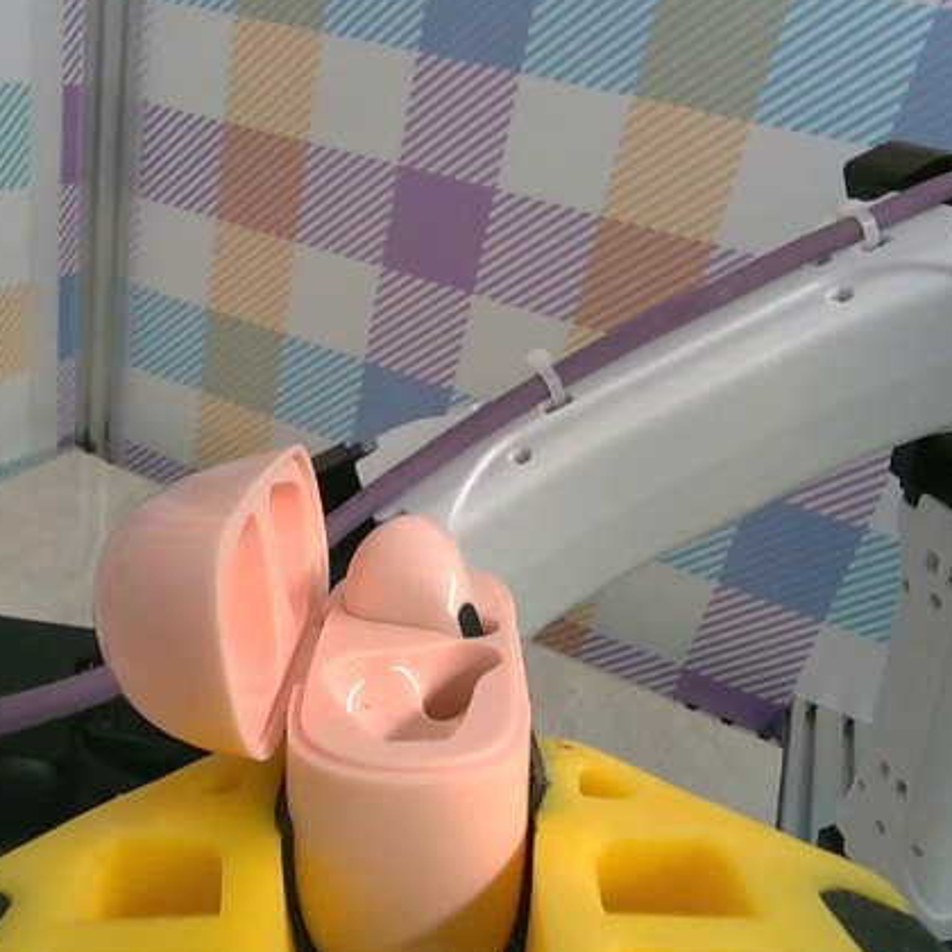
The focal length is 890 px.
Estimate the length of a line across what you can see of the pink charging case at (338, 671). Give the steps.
True size ~ 4.5 cm
Endpoints: (190, 476), (518, 909)
Size in pixels = sqrt((518 - 190)**2 + (909 - 476)**2) = 543 px
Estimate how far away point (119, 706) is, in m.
0.244
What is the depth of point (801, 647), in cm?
73.0
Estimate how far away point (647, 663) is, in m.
0.792
